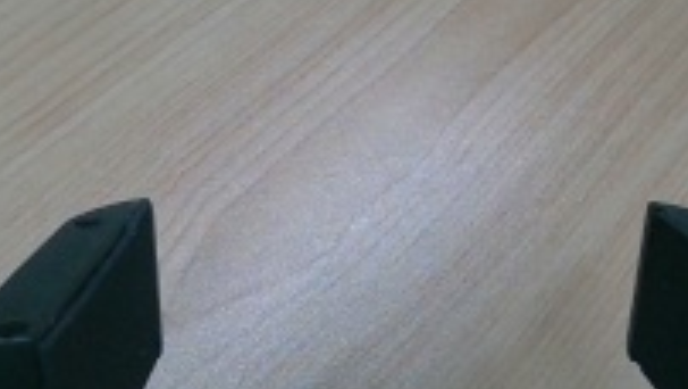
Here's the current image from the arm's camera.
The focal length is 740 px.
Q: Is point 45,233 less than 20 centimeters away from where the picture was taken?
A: yes
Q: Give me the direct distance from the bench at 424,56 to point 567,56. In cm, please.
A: 3 centimeters
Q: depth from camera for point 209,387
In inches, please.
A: 5 inches
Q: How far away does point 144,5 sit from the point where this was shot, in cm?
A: 18 centimeters
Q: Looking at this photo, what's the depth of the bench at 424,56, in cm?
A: 17 centimeters
